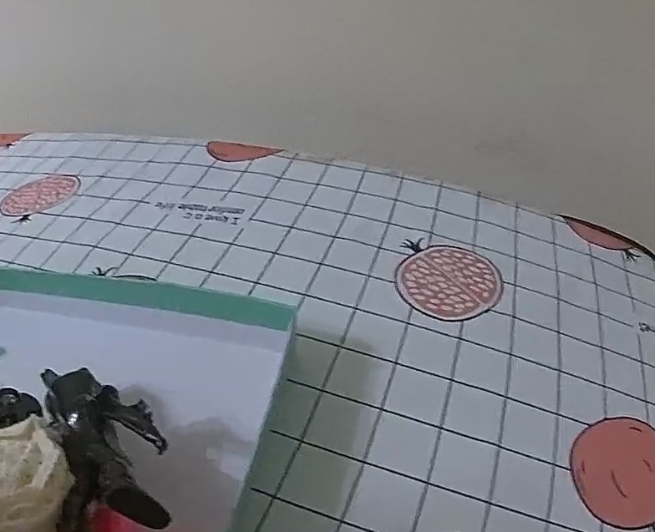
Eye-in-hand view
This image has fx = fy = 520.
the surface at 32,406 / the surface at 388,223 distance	24.6 cm
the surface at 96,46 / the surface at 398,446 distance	45.9 cm
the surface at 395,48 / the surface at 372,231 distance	16.5 cm
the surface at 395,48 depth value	38.8 cm
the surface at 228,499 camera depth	18.7 cm
